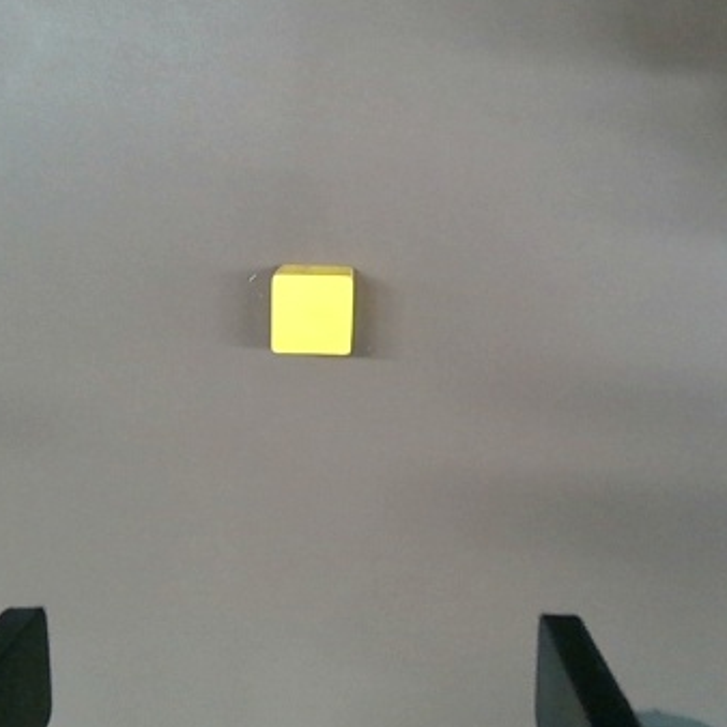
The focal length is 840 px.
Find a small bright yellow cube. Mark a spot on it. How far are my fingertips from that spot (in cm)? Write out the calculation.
Where the fingertips would meet: at (301, 635), depth ≈ 16.4 cm
Small bright yellow cube: at (312, 308), depth ≈ 51.1 cm
Ahead = object depth - fingertip depth = 51.1 - 16.4 = 34.7 cm
Right of the fingertips ≈ -1.6 cm
Down from the fingertips ≈ -7.4 cm
Distance = sqrt(ahead^2 + right^2 + down^2) = sqrt(34.7^2 + (-1.6)^2 + (-7.4)^2) = 35.5 cm
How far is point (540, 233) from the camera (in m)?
0.552
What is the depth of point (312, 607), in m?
0.609
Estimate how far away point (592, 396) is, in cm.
57.3
